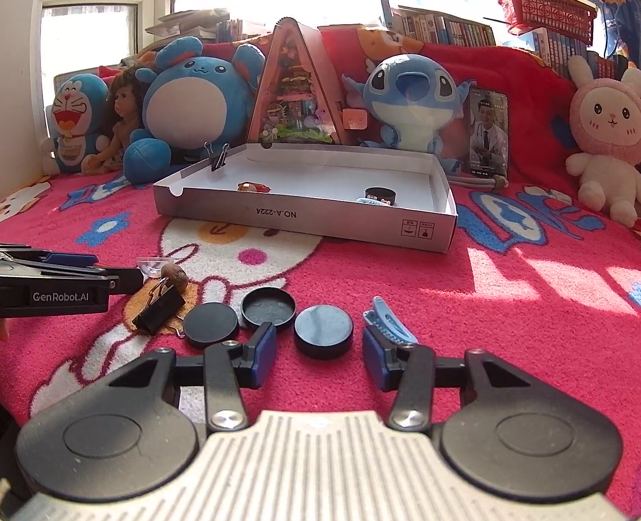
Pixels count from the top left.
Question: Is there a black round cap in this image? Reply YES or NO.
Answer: YES.

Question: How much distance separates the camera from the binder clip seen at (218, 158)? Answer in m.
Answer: 0.397

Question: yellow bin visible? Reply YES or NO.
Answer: NO.

